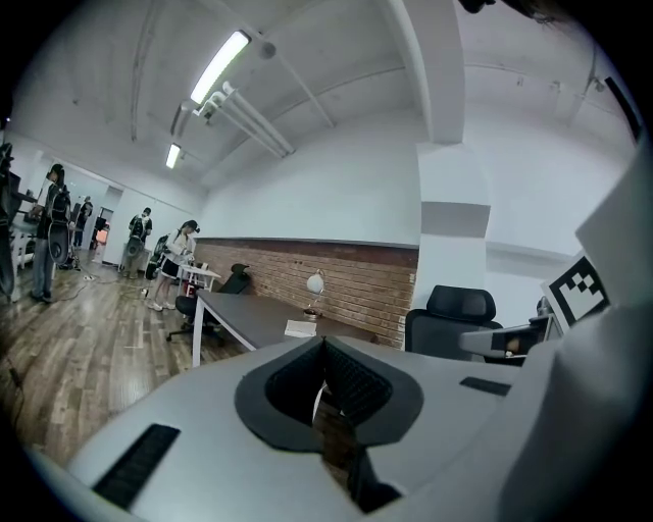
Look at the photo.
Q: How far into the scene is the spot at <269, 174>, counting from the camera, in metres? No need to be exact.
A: Approx. 2.11 metres
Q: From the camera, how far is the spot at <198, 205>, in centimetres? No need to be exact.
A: Approx. 372 centimetres
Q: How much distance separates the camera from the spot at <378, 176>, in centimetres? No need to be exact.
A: Approx. 119 centimetres
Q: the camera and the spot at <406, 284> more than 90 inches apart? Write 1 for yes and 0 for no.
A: 0
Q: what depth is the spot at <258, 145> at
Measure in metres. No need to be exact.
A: Approx. 2.25 metres
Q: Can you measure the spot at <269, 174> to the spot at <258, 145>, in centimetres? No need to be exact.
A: Approx. 84 centimetres
